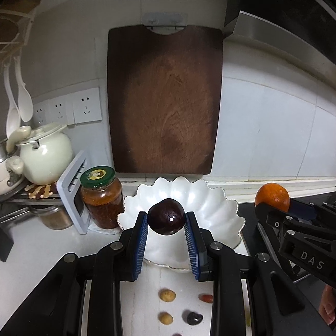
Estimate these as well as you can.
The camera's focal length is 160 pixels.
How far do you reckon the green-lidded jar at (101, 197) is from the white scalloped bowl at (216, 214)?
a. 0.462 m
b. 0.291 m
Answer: b
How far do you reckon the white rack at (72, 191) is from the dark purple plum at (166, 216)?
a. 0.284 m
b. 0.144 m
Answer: a
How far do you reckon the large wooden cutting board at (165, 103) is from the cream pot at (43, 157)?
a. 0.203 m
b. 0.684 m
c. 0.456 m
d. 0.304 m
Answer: d
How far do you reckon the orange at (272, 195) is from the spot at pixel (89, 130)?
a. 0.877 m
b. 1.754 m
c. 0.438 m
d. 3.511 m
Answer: c
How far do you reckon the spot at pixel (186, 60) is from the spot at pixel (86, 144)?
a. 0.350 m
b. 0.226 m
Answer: a
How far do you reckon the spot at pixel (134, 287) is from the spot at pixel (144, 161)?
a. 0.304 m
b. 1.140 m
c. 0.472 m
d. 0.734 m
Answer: a
